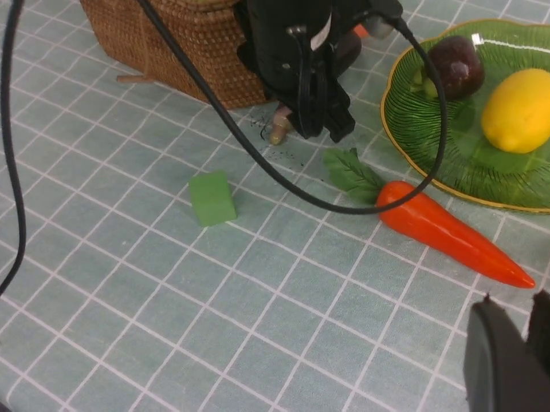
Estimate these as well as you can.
Input: Distance of pixel x=418, y=92 relative to pixel x=490, y=331?
[1] 48.7 centimetres
[2] 31.7 centimetres
Output: 1
Input: Compute the norm of the vector from pixel x=285, y=21 to pixel x=433, y=176.
[1] 41.7 centimetres
[2] 20.9 centimetres
Output: 2
Input: Next, the distance between pixel x=215, y=20 and pixel x=528, y=66.
[1] 17.0 centimetres
[2] 33.3 centimetres
Output: 2
Input: Estimate how far from the lens pixel x=433, y=176 is.
[1] 80.7 centimetres
[2] 146.5 centimetres
[3] 44.4 centimetres
Output: 3
Input: How far is pixel x=418, y=92 from where the picture was taken?
[1] 34.2 centimetres
[2] 54.5 centimetres
[3] 21.4 centimetres
[4] 86.9 centimetres
Output: 2
Input: Could you estimate how far pixel x=480, y=62 is from the camera?
[1] 49.9 centimetres
[2] 22.9 centimetres
Output: 1
